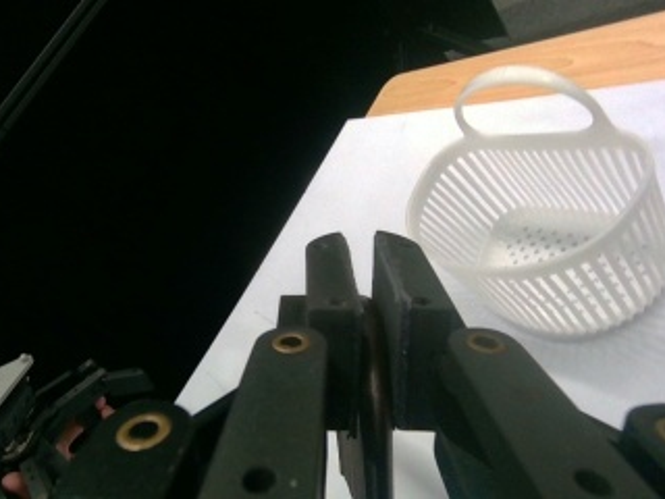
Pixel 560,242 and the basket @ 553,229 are 1.2 cm apart.
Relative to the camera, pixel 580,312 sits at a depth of 25.7 cm.
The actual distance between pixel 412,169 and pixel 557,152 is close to 23.1 cm.
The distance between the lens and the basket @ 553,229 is 33.2 cm.
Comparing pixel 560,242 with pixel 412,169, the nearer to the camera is pixel 560,242.
